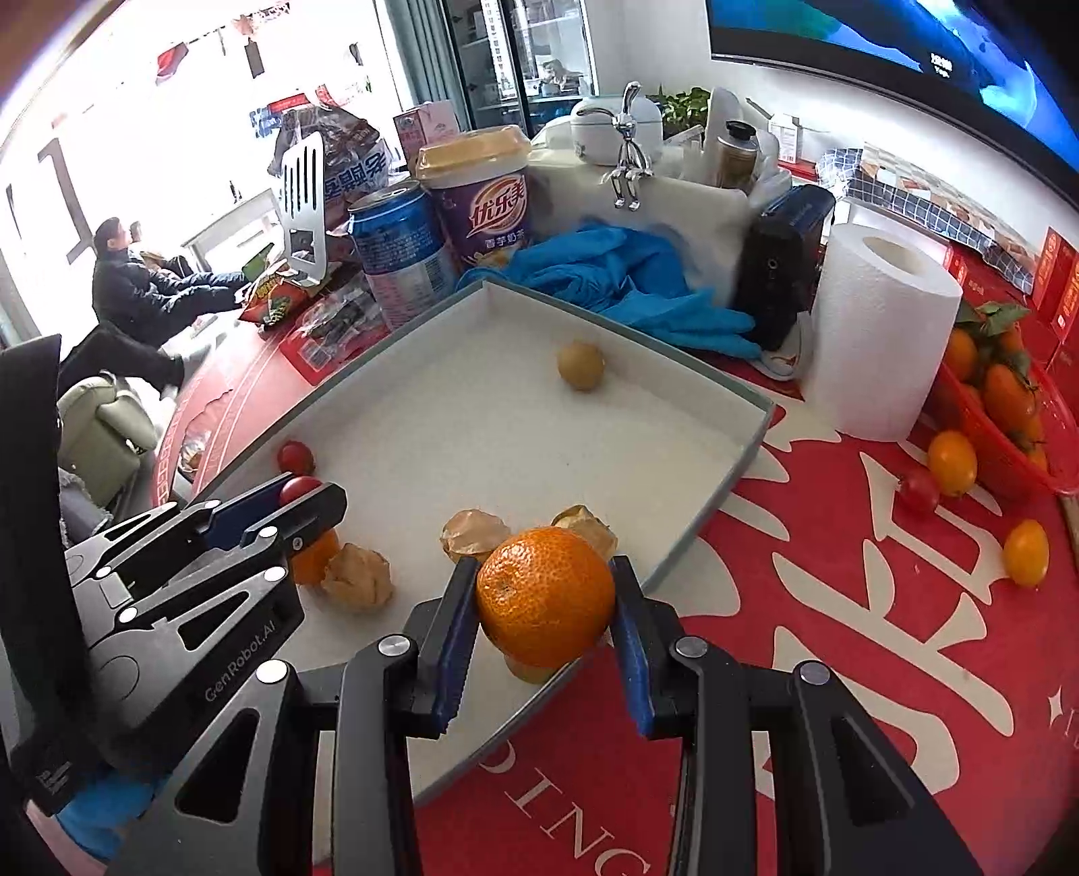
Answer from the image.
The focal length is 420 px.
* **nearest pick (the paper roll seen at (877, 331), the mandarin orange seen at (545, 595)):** The mandarin orange.
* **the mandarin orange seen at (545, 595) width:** 34 mm.
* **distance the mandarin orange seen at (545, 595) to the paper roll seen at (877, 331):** 185 mm.
